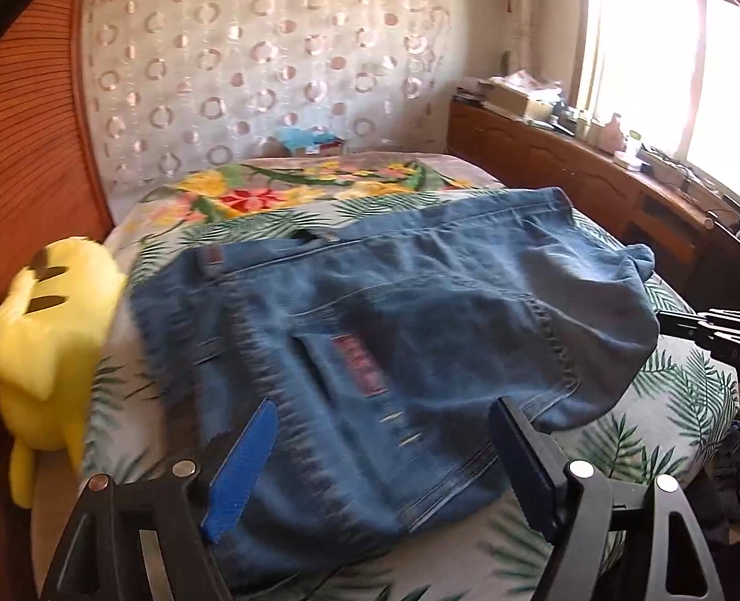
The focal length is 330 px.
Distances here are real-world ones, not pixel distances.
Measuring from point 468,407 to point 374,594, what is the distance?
0.12 m

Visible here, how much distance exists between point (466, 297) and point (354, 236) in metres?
0.11

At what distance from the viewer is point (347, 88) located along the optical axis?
174.5 centimetres

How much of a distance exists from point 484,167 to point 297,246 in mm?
1969

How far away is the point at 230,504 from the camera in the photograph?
64mm

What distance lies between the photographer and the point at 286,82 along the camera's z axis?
1607mm

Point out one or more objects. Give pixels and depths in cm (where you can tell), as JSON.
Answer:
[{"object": "bright window", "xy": [684, 77]}, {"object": "cluttered wooden counter", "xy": [577, 156], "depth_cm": 122.6}, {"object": "pants", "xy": [390, 333], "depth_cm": 21.8}, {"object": "yellow plush toy", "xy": [43, 344]}]

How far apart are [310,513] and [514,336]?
168 mm

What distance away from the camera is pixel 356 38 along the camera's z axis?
1.53 meters

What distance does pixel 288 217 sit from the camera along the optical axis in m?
0.40

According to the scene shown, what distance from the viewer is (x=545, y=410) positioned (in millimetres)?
158

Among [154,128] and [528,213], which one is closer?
[528,213]

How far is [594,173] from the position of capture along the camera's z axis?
1.16 m

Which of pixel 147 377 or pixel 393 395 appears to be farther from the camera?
pixel 147 377

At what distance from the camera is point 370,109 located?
186.2cm

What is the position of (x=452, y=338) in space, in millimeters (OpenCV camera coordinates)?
(54, 25, 214)

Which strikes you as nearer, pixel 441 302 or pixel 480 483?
pixel 480 483

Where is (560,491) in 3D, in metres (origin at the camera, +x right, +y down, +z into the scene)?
(0.043, 0.043, 0.057)
